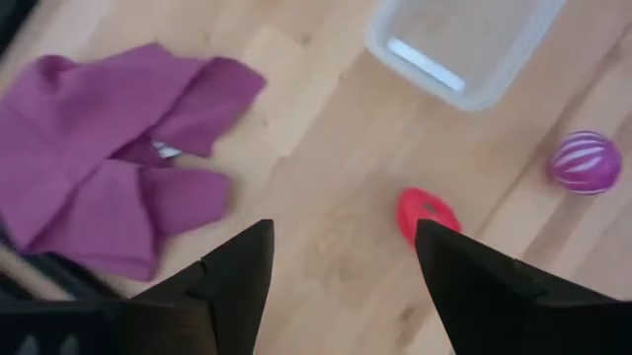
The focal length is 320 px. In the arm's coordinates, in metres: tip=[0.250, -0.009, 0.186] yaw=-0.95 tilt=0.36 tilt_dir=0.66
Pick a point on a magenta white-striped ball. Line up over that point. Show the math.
Magenta white-striped ball: pixel (585, 167)
Going straight down, the gripper lands at: (333, 203)
Offset right in the picture ≈ 0.201 m
Offset up in the picture ≈ 0.031 m
Picture right, in the arm's axes = (cos(yaw), sin(yaw)) = (cos(-0.95), sin(-0.95)) = (0.582, -0.813)
Picture up, in the arm's axes = (-sin(yaw), cos(yaw)) = (0.813, 0.582)
Move = offset right * picture right + offset up * picture up = 0.201 * (0.582, -0.813) + 0.031 * (0.813, 0.582) = (0.142, -0.145) m
Target = tip + move = (0.250, -0.009) + (0.142, -0.145) = (0.392, -0.154) m
Distance to move = sqrt(0.142^2 + (-0.145)^2) = 0.203 m
Lined up already (within 0.02 m)? 0.203 >= 0.02, so no
